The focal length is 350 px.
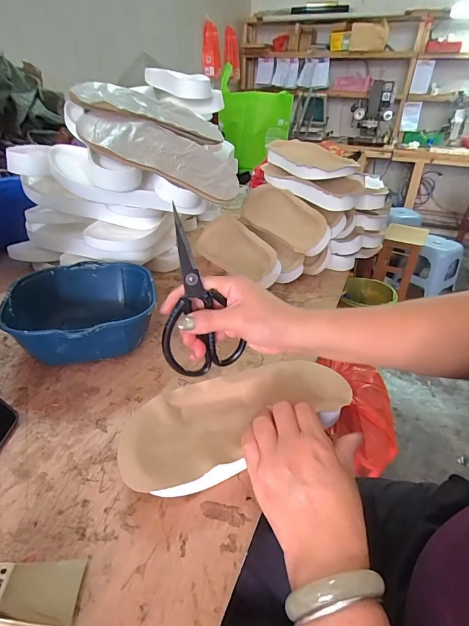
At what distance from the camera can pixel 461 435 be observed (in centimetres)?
126.0

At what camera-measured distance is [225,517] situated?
297 millimetres

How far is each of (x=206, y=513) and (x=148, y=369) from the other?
0.204 meters

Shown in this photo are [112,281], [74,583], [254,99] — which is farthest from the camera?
[254,99]

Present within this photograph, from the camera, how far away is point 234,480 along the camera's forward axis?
0.327 m

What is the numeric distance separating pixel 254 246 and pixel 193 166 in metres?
0.196

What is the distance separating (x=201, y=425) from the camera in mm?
355

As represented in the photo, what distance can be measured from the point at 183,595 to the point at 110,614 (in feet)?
0.163

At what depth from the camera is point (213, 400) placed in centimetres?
38.1

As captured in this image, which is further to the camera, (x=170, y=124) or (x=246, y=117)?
(x=246, y=117)

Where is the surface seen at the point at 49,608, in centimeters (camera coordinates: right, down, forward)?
(-12.1, 19.4, 22.9)

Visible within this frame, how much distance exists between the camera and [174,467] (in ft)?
0.986

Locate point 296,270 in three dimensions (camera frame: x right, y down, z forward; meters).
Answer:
(0.119, -0.081, 0.662)

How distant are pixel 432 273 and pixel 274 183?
179.6 centimetres

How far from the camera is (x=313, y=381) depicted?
40.3 cm

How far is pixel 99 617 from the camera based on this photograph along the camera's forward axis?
0.775 ft

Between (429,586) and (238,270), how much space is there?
20.29 inches

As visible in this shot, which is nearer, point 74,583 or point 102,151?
point 74,583

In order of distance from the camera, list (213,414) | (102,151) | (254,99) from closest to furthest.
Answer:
(213,414)
(102,151)
(254,99)

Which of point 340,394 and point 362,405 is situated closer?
point 340,394

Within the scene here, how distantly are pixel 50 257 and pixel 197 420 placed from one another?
0.452 m

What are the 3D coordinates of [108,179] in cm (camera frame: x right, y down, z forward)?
(-18.2, -19.3, 50.4)

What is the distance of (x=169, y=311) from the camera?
342 mm
